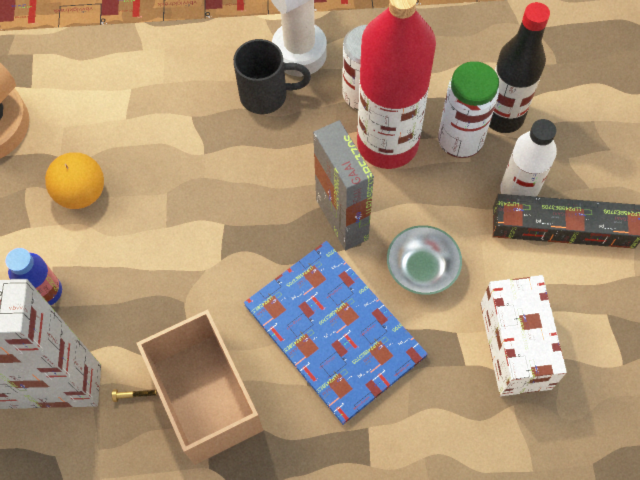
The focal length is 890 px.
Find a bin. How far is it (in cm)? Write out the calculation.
Position in the image: (200, 387)
Opposite edges: (170, 327), (227, 447)
Apparent span = √((227 - 170)² + (447 - 327)²) = 133 px
Actual span ≈ 16.0 cm
Depth = focal length · actual span / apparent span = 890 · 16.0 / 133 = 107.1 cm
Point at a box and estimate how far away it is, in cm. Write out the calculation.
Position in the image: (522, 336)
Opposite edges: (511, 279), (534, 391)
Apparent span = √((534 - 511)² + (391 - 279)²) = 114 px
Actual span ≈ 14.0 cm
Depth = focal length · actual span / apparent span = 890 · 14.0 / 114 = 109.3 cm
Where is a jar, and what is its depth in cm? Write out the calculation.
Position in the image: (468, 109)
Opposite edges: (445, 104), (491, 115)
Apparent span = √((491 - 445)² + (115 - 104)²) = 47 px
Actual span ≈ 6.1 cm
Depth = focal length · actual span / apparent span = 890 · 6.1 / 47 = 115.5 cm
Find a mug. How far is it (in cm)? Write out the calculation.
Position in the image: (263, 65)
Opposite edges: (237, 49), (285, 97)
Apparent span = √((285 - 237)² + (97 - 49)²) = 68 px
Actual span ≈ 9.6 cm
Depth = focal length · actual span / apparent span = 890 · 9.6 / 68 = 125.6 cm
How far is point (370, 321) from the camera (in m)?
1.138
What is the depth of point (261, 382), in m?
1.121
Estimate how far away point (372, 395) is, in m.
1.099
